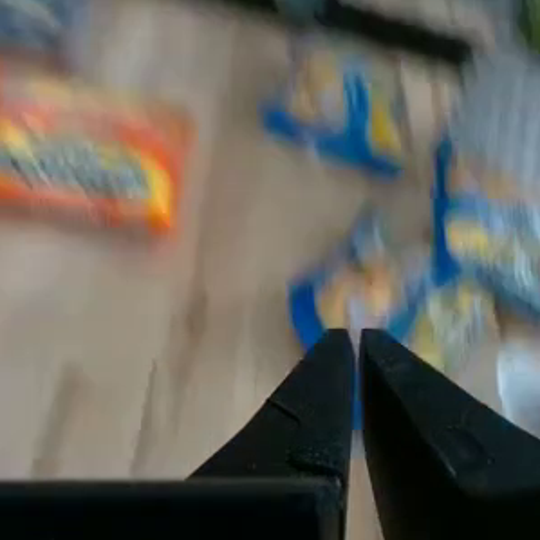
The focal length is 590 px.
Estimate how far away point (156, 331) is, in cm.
32.4
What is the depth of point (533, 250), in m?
0.414
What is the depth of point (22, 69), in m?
0.418
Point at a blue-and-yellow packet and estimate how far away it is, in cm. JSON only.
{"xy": [336, 112], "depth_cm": 45.4}
